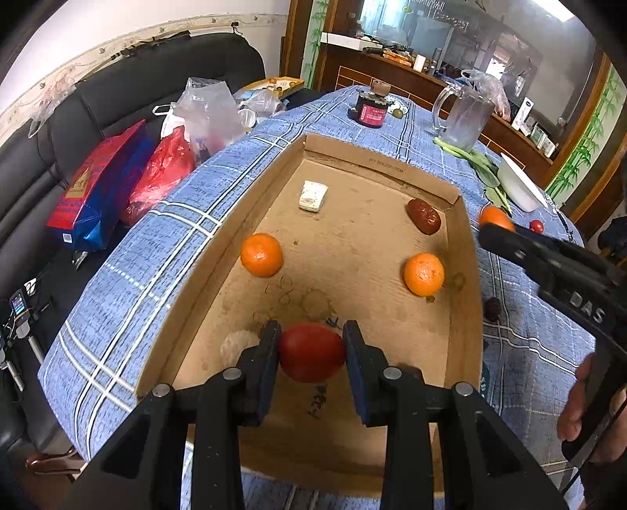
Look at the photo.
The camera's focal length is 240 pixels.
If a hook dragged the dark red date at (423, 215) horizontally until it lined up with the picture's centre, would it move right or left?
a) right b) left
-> b) left
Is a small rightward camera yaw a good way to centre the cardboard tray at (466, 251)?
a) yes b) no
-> a) yes
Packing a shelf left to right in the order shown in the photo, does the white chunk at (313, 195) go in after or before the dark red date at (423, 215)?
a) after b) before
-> b) before
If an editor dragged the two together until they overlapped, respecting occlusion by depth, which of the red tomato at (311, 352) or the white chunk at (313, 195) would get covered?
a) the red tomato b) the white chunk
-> b) the white chunk
